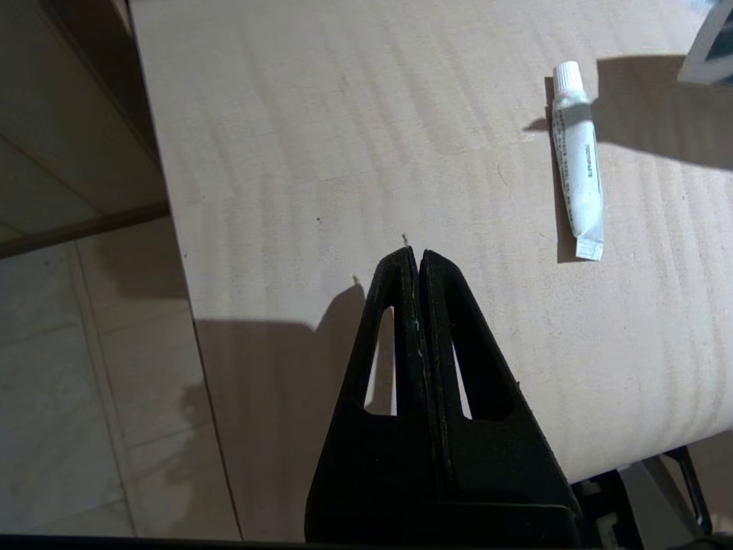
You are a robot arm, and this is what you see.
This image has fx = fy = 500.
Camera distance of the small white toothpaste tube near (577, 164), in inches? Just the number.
7.0
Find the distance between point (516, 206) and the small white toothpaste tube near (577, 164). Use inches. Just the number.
1.0
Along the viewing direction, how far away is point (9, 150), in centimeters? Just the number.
60.3
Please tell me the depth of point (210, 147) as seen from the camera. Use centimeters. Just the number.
17.0
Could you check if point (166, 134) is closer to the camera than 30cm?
Yes.
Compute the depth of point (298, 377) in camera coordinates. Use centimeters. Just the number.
16.1
